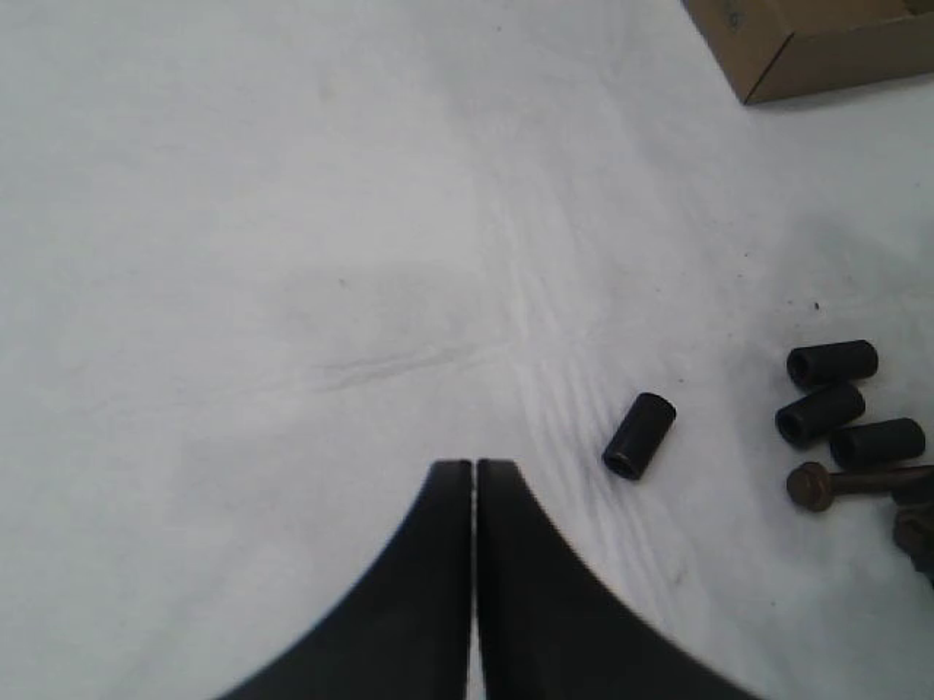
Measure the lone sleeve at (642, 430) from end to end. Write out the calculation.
True span: about 3.6 cm
Opposite edges: (617, 473), (662, 398)
Span in the image = sqrt((662 - 617)^2 + (473 - 398)^2) = 87 px
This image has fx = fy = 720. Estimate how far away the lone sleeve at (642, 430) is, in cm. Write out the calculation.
Distance = focal length * true span / span in the image = 720 * 3.6 / 87 = 29.8 cm
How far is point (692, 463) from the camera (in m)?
0.305
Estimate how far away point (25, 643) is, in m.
0.247
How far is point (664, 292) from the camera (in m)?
0.339
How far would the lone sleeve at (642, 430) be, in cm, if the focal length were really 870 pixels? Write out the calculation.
Distance = focal length * true span / span in the image = 870 * 3.6 / 87 = 36.0 cm
